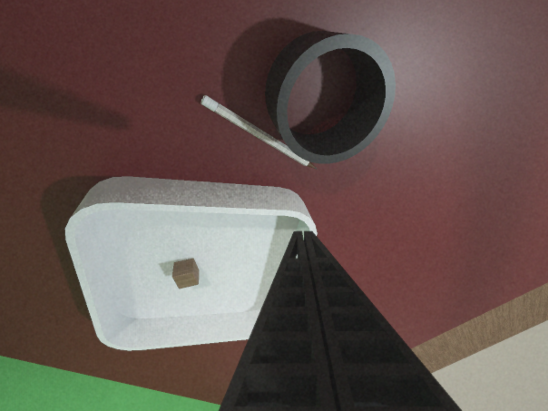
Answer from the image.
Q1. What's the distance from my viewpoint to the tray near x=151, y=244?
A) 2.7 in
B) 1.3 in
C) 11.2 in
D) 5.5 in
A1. C) 11.2 in

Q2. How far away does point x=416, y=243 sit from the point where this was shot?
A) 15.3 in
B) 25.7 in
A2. A) 15.3 in

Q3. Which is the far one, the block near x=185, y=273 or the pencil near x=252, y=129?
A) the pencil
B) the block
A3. B) the block

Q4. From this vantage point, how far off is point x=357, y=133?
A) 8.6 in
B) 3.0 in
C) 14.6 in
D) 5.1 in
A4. A) 8.6 in

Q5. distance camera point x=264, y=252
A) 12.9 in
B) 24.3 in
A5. A) 12.9 in

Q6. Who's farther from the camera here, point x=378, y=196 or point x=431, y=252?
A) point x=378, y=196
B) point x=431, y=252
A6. B) point x=431, y=252

